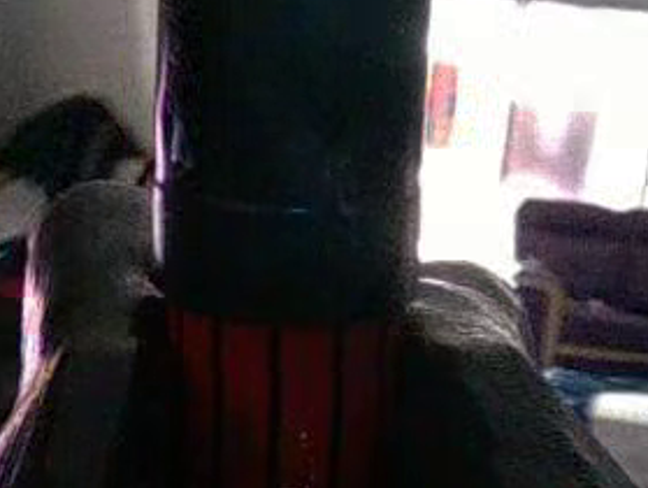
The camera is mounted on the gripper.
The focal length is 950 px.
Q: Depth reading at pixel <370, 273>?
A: approx. 7.7 cm
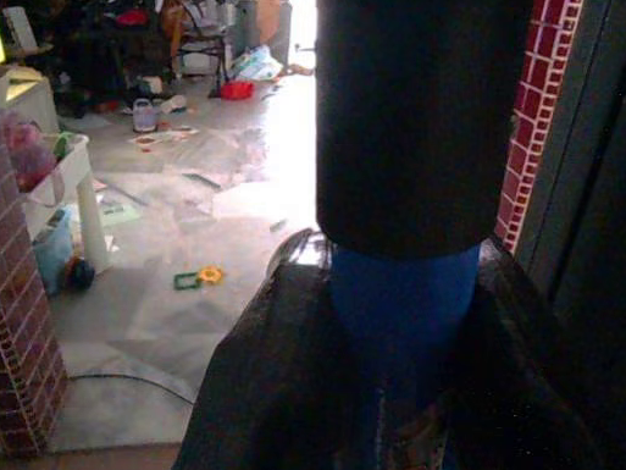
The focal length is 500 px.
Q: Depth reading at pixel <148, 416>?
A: approx. 106.1 cm
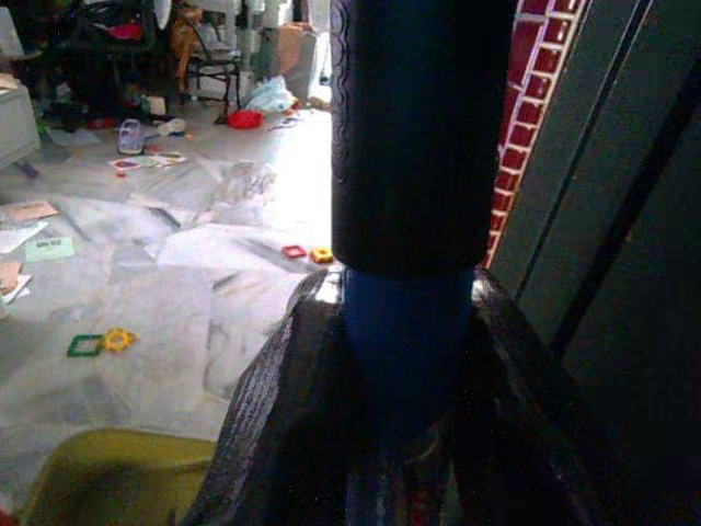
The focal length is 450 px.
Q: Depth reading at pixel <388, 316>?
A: approx. 6.3 cm
